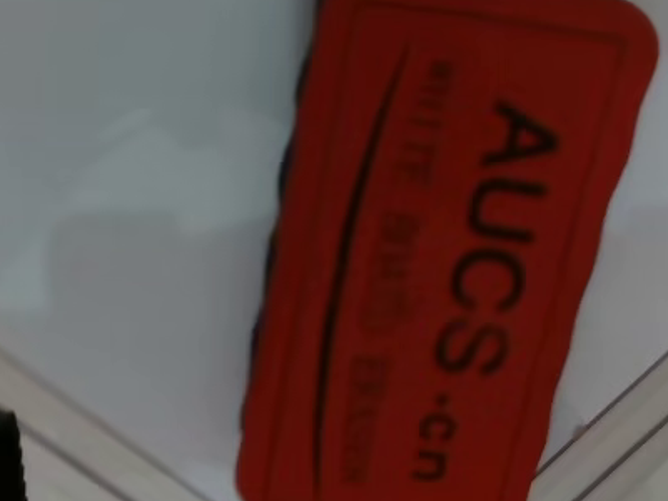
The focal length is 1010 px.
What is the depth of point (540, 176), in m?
0.171
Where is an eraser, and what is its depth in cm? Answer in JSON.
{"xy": [446, 241], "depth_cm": 17.6}
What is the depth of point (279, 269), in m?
0.181
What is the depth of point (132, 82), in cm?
18.6
